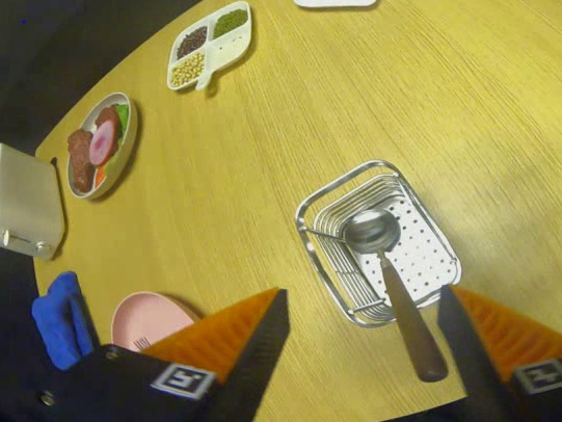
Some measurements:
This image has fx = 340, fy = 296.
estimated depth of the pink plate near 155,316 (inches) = 14.9
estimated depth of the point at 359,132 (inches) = 12.4
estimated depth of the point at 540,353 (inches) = 2.9
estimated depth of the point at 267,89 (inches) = 15.7
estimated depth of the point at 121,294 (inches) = 17.0
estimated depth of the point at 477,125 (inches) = 10.1
